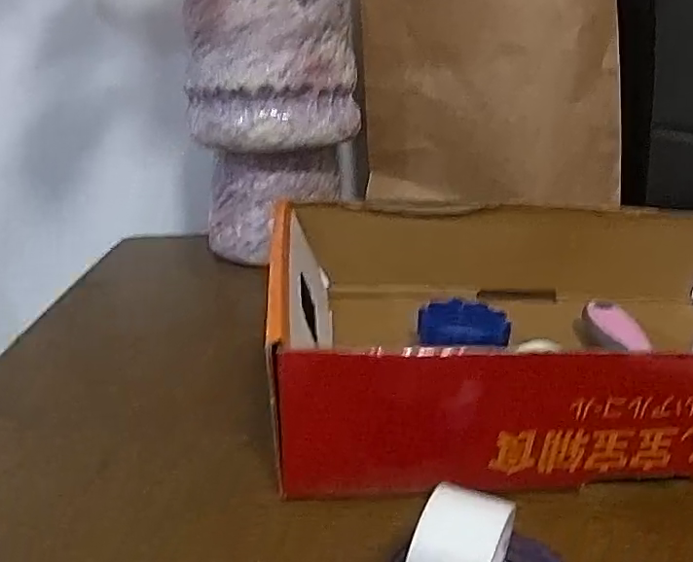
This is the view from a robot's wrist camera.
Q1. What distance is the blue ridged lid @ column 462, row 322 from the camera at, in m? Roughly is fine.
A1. Somewhere near 0.42m.

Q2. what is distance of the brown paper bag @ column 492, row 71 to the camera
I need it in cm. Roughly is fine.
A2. It's 55cm away.

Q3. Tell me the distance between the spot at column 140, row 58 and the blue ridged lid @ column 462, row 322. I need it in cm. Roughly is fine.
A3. Somewhere around 40cm.

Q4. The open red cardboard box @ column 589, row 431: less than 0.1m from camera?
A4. No.

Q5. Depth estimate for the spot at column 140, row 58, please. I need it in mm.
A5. Roughly 632mm.

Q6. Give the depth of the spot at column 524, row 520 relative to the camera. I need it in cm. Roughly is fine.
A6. Roughly 28cm from the viewpoint.

